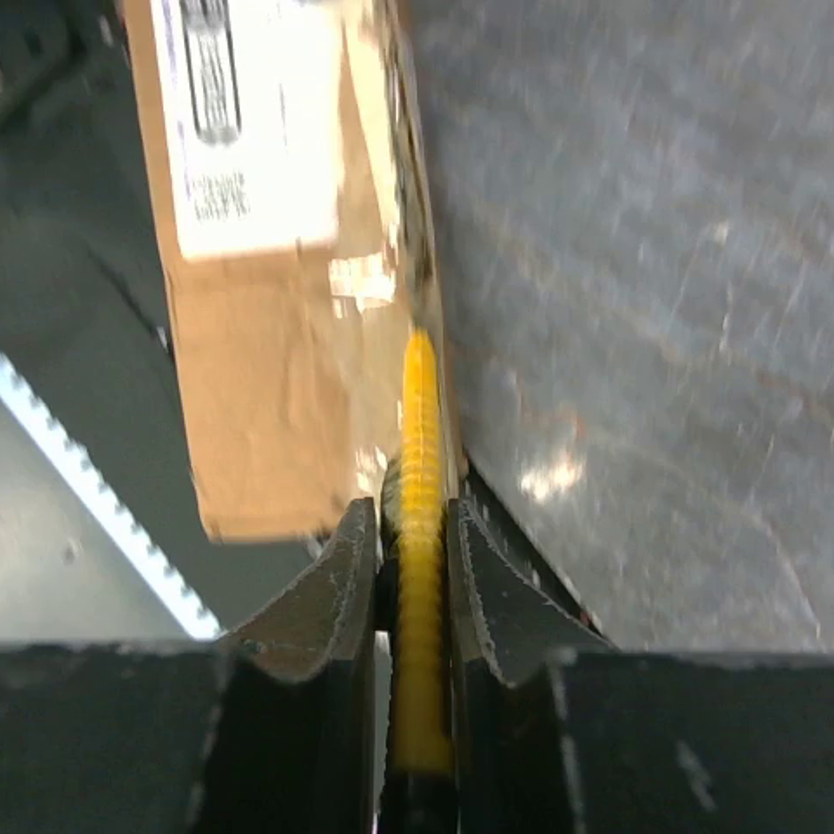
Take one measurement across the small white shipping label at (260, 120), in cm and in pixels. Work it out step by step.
Actual size ≈ 4.8 cm
Edges: (167, 131), (338, 112)
Apparent size = √((338 - 167)² + (131 - 112)²) = 172 px
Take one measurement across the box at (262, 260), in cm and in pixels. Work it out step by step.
Actual size ≈ 7.7 cm
Edges: (166, 274), (431, 237)
Apparent size = √((431 - 166)² + (274 - 237)²) = 268 px
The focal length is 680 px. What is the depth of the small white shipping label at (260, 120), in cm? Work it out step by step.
Distance = focal length × actual size / apparent size = 680 × 4.8 / 172 = 19.0 cm
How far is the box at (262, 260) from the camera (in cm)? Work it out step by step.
Distance = focal length × actual size / apparent size = 680 × 7.7 / 268 = 19.5 cm
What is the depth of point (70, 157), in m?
0.261
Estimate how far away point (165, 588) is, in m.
0.275
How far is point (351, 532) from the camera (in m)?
0.120
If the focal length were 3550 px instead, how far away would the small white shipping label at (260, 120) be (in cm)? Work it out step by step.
Distance = focal length × actual size / apparent size = 3550 × 4.8 / 172 = 99.1 cm
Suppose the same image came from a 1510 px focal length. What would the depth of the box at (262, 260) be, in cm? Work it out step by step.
Distance = focal length × actual size / apparent size = 1510 × 7.7 / 268 = 43.4 cm
